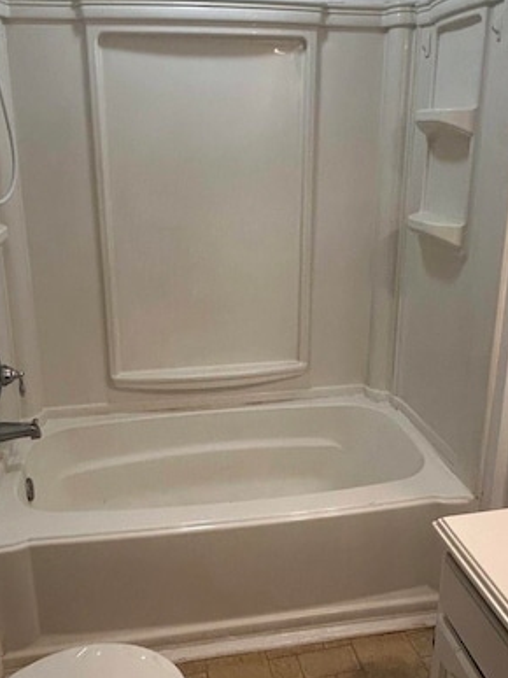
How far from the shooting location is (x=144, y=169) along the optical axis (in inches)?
86.5

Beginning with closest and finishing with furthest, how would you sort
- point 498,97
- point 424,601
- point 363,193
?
point 498,97, point 424,601, point 363,193

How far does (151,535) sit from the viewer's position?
5.70ft

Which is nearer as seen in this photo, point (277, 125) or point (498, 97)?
point (498, 97)

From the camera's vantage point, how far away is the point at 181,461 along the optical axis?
242 cm

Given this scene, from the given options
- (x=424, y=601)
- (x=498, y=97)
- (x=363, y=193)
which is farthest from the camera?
(x=363, y=193)

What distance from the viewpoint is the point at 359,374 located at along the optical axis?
2606 mm

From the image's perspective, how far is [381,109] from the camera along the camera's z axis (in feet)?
7.45

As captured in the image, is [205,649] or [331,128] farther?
[331,128]

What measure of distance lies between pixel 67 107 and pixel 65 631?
5.43 ft

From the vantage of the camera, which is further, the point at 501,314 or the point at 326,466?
the point at 326,466

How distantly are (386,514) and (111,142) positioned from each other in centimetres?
153

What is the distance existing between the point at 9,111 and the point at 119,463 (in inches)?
51.9

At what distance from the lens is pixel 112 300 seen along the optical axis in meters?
2.32

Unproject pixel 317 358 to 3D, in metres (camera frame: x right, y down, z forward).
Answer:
(0.26, 0.07, 2.55)

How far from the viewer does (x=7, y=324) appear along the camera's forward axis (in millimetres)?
2120

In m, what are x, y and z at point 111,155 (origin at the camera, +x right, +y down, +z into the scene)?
(-0.51, -0.66, 2.16)

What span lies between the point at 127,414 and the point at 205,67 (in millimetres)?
1335

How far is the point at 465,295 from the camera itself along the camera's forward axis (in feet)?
6.28

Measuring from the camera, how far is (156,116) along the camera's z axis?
2.15 metres

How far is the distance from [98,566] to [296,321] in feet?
3.90

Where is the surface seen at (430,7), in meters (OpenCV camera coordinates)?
(0.58, -1.09, 1.99)

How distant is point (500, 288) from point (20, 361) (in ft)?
5.34
